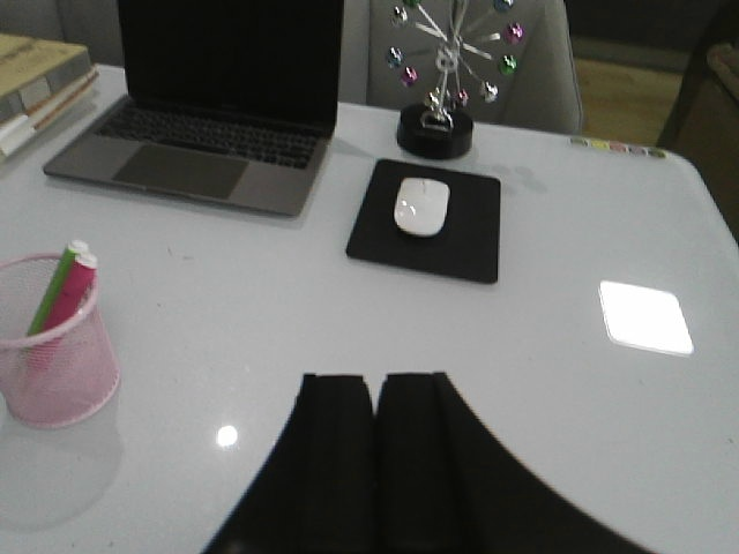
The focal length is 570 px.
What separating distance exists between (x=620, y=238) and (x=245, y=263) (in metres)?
0.434

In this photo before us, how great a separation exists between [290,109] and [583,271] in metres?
0.441

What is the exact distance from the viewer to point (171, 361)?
485 mm

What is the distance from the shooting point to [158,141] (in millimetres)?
728

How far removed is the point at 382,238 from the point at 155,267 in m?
0.240

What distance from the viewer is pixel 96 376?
1.432ft

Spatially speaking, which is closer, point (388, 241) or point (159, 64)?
point (388, 241)

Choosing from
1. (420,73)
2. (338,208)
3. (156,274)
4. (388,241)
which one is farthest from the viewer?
(420,73)

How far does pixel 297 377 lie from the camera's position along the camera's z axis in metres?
0.484

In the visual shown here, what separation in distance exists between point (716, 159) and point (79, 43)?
145.0cm

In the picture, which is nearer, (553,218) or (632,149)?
(553,218)

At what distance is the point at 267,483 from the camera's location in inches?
3.25

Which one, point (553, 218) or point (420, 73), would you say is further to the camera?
point (420, 73)

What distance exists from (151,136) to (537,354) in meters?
0.539

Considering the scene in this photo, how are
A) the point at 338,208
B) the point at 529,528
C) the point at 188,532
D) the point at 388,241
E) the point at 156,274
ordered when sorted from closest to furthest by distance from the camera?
the point at 529,528 < the point at 188,532 < the point at 156,274 < the point at 388,241 < the point at 338,208

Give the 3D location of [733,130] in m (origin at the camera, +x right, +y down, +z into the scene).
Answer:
(0.858, -0.310, 1.337)

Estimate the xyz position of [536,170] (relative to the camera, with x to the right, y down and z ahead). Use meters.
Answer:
(0.231, -0.127, 0.772)

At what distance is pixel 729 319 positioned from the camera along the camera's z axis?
1.912ft

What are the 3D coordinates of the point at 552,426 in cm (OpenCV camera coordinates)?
(15.3, 13.3, 46.8)

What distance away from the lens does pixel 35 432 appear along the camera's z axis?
0.428m

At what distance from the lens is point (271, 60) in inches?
29.92

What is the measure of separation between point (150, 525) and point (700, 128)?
158.3cm

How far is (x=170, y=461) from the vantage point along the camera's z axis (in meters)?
0.419
